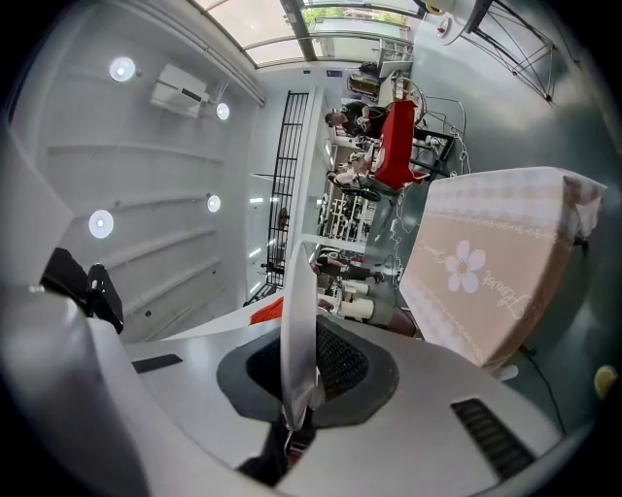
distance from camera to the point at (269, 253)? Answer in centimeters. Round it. 590
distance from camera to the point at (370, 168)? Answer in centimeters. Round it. 160
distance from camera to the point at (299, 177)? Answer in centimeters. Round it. 448
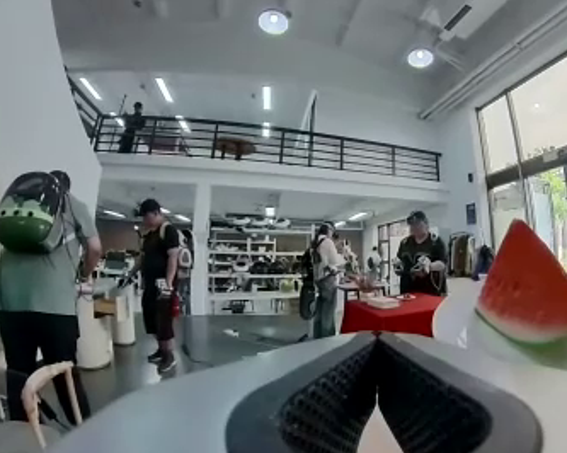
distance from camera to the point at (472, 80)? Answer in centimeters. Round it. 371
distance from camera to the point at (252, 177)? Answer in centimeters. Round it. 484
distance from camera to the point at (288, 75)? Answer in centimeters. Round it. 524
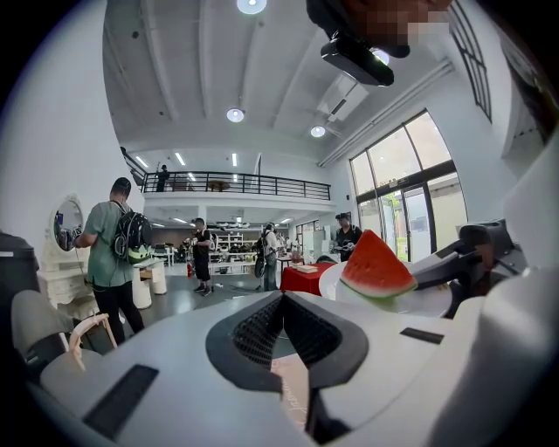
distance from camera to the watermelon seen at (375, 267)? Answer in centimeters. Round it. 11
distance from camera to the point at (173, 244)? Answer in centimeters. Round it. 509
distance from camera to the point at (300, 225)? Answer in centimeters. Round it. 666
